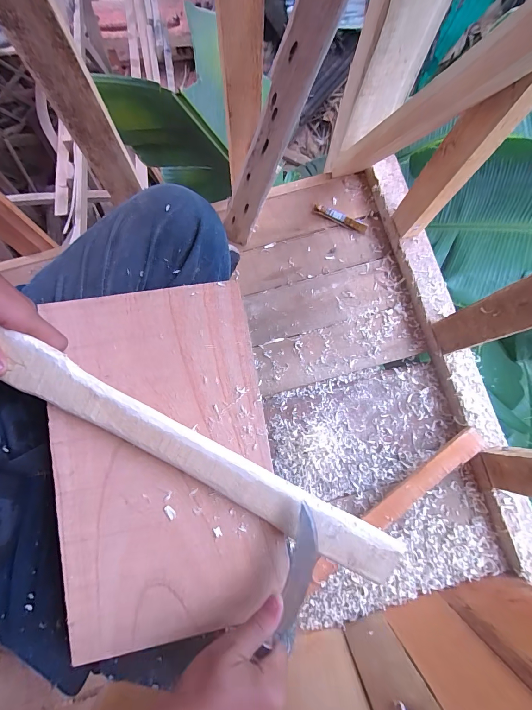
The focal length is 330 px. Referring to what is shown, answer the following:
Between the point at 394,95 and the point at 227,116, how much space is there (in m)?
0.260

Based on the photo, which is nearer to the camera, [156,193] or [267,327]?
[156,193]

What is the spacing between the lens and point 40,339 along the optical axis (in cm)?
29.7

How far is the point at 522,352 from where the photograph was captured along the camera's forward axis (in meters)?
1.621

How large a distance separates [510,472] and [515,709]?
0.782 feet

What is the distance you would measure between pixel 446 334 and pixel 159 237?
42.8 cm

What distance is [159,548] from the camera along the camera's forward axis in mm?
315

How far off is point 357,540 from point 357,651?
0.753 feet

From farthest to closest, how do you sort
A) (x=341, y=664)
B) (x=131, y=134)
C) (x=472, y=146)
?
(x=131, y=134) → (x=341, y=664) → (x=472, y=146)

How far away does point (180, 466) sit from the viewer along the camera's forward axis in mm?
307

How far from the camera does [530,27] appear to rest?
244 millimetres

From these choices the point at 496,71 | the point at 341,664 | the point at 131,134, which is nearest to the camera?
the point at 496,71

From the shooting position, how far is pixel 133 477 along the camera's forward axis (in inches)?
12.52

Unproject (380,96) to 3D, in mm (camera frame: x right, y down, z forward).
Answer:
(173, -395, 502)

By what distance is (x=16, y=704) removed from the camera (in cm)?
48.0

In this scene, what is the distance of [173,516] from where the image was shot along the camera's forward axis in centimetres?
31.8

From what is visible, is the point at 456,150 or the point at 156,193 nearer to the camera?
the point at 156,193

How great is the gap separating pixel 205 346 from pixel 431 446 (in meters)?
0.415

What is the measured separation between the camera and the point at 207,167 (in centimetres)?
97.0

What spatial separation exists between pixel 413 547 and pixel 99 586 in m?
0.430

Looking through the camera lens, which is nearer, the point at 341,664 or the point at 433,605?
the point at 341,664

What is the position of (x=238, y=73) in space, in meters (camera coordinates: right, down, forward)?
(-0.038, -0.376, 0.430)

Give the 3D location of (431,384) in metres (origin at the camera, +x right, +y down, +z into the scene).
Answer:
(0.269, 0.047, 0.556)
